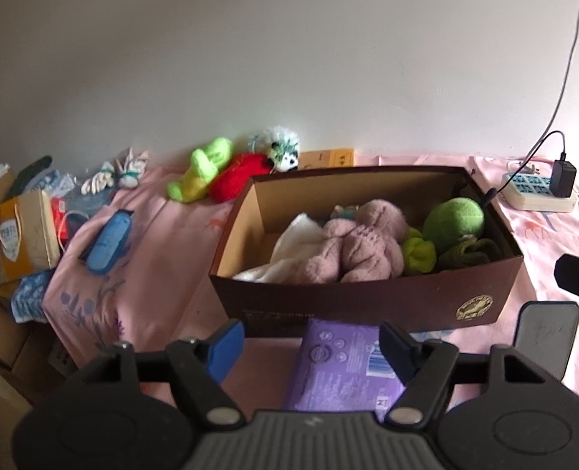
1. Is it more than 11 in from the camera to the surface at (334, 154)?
Yes.
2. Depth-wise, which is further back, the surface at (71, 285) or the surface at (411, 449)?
The surface at (71, 285), I'd say.
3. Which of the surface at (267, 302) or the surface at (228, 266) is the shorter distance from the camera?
The surface at (267, 302), I think.
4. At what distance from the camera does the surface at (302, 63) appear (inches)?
It's 23.2 in away.
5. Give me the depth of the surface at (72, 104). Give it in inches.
27.7 in.
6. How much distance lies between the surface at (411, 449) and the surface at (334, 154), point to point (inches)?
I get 27.0 in.
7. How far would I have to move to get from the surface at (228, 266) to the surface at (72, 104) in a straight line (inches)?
Looks like 32.4 in.
